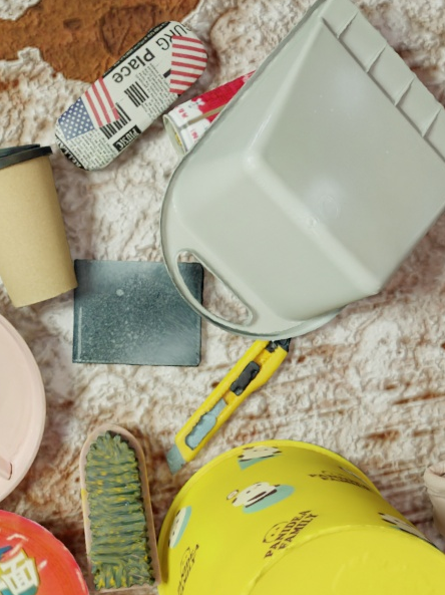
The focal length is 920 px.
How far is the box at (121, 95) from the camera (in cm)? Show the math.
Edges: (64, 156), (196, 35)
True size ~ 16.3 cm
Size in pixels = sqrt((196 - 64)**2 + (156 - 35)**2) = 179 px
Distance = focal length * true size / size in pixels = 920 * 16.3 / 179 = 83.8 cm
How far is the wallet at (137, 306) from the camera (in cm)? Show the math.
Edges: (73, 318), (201, 318)
True size ~ 11.8 cm
Size in pixels = 201 - 73 = 128 px
Distance = focal length * true size / size in pixels = 920 * 11.8 / 128 = 84.8 cm
